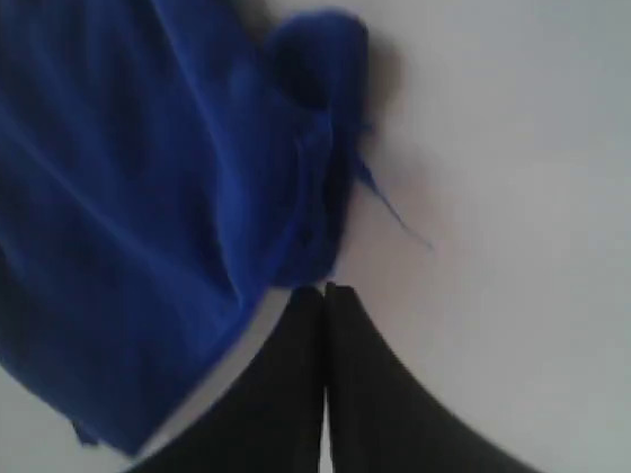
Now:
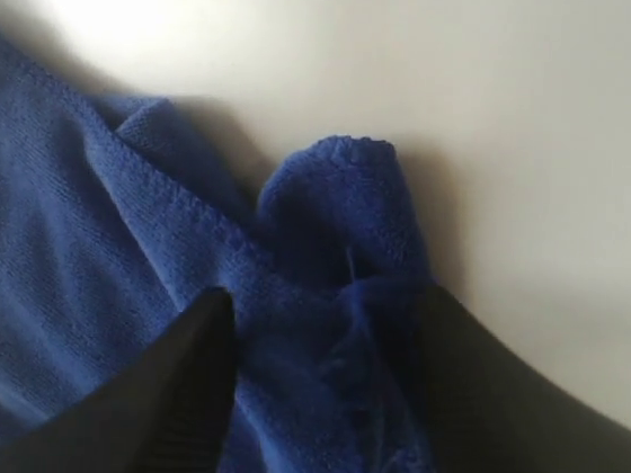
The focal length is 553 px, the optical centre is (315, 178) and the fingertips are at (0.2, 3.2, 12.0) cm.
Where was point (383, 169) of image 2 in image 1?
[357, 45]
